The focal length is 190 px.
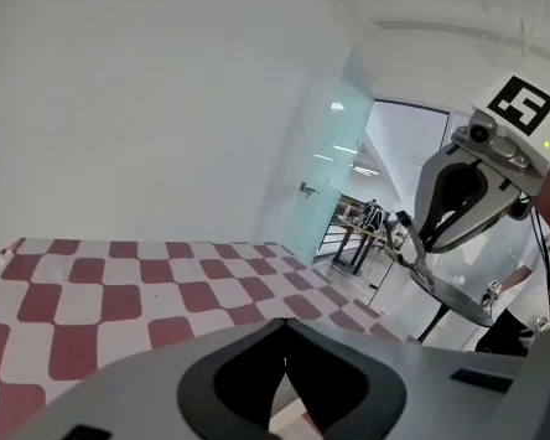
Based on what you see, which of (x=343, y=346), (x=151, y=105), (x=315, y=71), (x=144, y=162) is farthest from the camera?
(x=315, y=71)

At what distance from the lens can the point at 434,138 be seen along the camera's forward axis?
5.639ft

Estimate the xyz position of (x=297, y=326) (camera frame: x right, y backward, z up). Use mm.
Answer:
(12, -95, -60)

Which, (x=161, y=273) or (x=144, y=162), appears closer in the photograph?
(x=161, y=273)

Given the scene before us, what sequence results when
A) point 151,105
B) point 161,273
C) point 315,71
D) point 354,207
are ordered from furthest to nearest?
point 354,207 → point 315,71 → point 151,105 → point 161,273

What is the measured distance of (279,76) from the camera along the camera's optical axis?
107.9 cm

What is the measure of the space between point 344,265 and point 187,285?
2947mm

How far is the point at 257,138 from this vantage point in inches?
46.89

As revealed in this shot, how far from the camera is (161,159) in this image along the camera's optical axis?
860 mm

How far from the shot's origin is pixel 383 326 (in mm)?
404

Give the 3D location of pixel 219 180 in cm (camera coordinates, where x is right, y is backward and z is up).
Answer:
(-34.6, -114.3, 24.9)

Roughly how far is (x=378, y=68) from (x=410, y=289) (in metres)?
2.597

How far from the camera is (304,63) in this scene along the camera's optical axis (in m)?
1.142

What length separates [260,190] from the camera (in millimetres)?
1396

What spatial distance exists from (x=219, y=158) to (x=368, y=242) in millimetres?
2493

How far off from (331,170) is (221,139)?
1196 mm

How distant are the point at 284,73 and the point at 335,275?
7.957 ft

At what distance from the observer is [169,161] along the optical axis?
2.932 ft

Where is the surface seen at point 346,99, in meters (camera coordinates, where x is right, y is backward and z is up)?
(0.671, -1.558, 1.162)

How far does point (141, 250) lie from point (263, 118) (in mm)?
1088

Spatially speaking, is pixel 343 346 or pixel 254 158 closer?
pixel 343 346

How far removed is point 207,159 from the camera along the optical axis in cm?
103.4

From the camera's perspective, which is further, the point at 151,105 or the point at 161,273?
the point at 151,105
